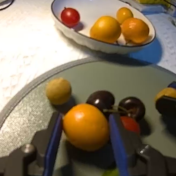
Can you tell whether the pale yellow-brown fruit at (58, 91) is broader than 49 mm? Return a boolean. False
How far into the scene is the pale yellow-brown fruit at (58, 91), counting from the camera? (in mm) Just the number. 143
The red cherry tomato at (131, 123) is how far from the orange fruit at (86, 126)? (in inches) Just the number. 1.6
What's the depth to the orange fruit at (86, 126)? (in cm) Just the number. 11.0
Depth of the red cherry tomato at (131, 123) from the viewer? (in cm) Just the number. 12.5
